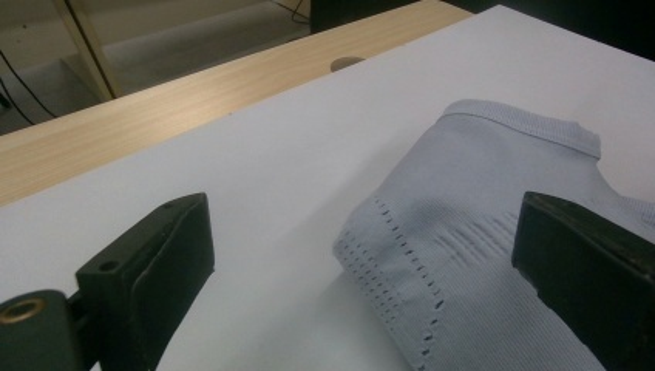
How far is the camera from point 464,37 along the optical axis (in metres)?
0.36

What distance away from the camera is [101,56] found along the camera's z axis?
1.11 metres

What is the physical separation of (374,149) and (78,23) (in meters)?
1.21

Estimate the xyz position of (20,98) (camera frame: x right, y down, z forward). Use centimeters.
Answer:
(-114.2, -32.5, 123.9)

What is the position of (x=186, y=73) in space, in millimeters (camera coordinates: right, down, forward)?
(-616, -487, 1450)

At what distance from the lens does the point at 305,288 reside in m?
0.16

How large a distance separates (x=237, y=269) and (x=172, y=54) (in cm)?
165.8

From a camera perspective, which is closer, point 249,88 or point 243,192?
point 243,192

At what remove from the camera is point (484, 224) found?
4.97 inches

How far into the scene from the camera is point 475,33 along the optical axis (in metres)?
0.37

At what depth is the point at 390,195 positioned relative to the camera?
0.470 ft

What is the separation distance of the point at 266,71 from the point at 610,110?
1.025 ft

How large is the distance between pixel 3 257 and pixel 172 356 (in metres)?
0.10

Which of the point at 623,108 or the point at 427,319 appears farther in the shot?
the point at 623,108

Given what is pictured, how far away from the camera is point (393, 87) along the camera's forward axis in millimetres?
288

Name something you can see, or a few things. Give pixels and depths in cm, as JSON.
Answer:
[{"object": "garment", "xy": [481, 192], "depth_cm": 13.6}]

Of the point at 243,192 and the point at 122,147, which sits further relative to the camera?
the point at 122,147

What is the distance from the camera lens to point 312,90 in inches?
10.87
